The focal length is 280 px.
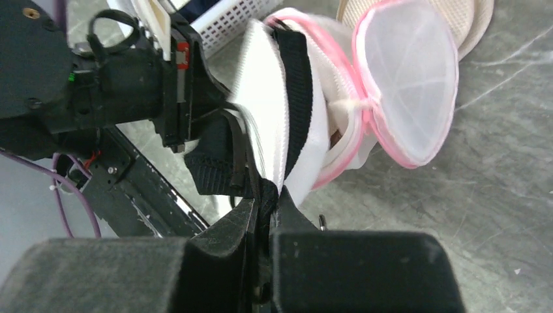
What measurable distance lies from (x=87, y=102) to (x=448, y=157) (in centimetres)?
36.1

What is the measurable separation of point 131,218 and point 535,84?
56.9 centimetres

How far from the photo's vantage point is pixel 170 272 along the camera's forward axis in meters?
0.031

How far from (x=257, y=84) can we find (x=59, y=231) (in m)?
0.533

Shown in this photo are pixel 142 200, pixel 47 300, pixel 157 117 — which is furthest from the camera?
pixel 142 200

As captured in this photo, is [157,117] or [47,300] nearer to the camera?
[47,300]

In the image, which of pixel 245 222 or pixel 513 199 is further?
pixel 513 199

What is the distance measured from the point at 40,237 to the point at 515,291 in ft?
2.309

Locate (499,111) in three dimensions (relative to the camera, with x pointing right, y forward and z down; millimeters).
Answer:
(254, 325, -50)

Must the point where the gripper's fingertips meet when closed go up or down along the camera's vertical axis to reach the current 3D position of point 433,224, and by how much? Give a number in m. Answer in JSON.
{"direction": "down", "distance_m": 0.062}

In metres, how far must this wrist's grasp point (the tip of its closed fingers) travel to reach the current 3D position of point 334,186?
0.231

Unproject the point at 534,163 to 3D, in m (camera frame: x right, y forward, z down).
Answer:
(0.279, 0.309, 0.010)

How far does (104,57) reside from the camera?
0.193m

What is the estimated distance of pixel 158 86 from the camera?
0.209 meters

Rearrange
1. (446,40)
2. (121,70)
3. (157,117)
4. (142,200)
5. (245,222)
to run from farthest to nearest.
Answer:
(142,200) > (446,40) > (157,117) > (121,70) > (245,222)

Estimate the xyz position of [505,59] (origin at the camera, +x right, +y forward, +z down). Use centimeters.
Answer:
(26.5, 33.1, -11.3)

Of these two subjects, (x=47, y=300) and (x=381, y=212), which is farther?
(x=381, y=212)

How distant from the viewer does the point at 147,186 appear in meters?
0.447

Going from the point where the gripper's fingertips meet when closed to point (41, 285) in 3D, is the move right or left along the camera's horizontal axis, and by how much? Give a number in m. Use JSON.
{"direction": "left", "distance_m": 0.020}

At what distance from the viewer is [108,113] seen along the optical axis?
0.201 metres

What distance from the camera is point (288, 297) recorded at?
29 mm

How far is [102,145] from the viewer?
47.4cm

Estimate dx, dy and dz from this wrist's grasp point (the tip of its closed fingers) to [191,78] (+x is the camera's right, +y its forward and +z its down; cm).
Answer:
(-6.2, 6.3, -7.6)

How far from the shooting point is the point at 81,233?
1.540 feet

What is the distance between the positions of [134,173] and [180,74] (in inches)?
12.42

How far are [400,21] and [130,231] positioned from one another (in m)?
0.457

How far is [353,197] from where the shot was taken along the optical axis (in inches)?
14.09
